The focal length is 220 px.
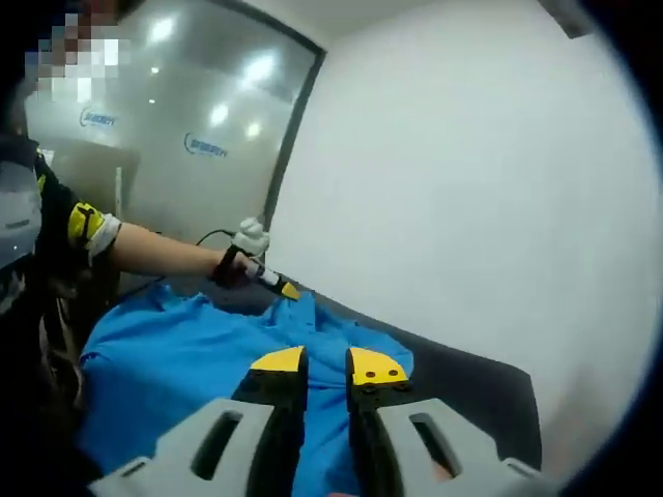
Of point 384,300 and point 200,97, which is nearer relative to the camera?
point 384,300

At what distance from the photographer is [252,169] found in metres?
1.071

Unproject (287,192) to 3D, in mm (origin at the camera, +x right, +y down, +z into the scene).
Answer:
(-227, -290, 1106)

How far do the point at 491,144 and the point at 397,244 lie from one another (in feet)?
1.397

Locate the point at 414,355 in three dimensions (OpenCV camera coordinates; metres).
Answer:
(0.183, 0.236, 0.412)

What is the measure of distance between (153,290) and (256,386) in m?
0.448

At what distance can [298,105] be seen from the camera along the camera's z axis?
1145mm

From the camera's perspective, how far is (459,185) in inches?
20.27

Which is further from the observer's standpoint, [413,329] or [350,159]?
[350,159]

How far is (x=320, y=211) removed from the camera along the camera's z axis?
2.964 feet

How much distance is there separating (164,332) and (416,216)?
0.658 meters

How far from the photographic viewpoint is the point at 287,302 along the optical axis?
429mm

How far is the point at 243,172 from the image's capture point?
1044mm

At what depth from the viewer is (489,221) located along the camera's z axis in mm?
448

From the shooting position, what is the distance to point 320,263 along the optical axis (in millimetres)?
864

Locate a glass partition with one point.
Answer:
(186, 114)

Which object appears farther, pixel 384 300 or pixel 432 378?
pixel 384 300

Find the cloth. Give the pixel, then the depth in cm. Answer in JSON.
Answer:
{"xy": [176, 357], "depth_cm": 20.6}

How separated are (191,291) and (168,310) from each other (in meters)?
0.197
